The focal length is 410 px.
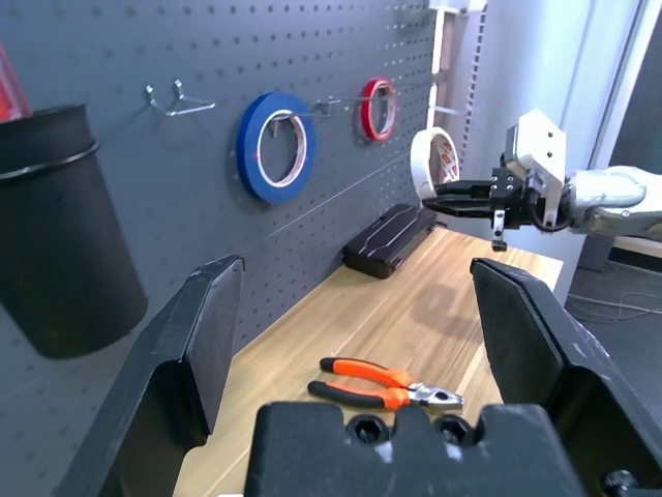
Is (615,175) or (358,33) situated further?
(358,33)

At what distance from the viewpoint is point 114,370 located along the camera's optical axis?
354 millimetres

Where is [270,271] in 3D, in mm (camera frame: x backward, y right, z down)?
(-500, -70, 28)

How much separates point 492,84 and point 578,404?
0.883 metres

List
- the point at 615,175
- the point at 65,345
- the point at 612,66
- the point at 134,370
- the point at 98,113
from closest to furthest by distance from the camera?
the point at 134,370 → the point at 65,345 → the point at 98,113 → the point at 615,175 → the point at 612,66

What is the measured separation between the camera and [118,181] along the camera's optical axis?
1.023 feet

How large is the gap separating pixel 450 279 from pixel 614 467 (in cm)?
55.8

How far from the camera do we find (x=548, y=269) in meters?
0.620

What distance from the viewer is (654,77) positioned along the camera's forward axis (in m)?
1.210

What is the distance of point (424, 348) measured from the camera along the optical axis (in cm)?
48.4

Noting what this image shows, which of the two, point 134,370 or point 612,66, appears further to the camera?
point 612,66

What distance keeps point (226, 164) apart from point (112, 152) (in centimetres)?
11.3

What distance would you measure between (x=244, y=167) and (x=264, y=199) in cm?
4.5

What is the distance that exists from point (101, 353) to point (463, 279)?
18.85 inches

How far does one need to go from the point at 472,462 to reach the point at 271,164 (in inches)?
16.50

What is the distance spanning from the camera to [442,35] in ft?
2.415

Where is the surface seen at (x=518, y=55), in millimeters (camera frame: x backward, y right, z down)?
(-793, 377, -380)

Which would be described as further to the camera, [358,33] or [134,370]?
[358,33]

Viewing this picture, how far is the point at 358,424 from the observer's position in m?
0.060

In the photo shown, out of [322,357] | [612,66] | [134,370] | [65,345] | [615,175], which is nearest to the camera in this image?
[134,370]

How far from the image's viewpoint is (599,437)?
72 millimetres

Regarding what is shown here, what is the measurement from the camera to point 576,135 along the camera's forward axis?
2.795ft

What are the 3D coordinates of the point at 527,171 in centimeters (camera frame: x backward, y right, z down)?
(-33.1, 16.4, -6.3)
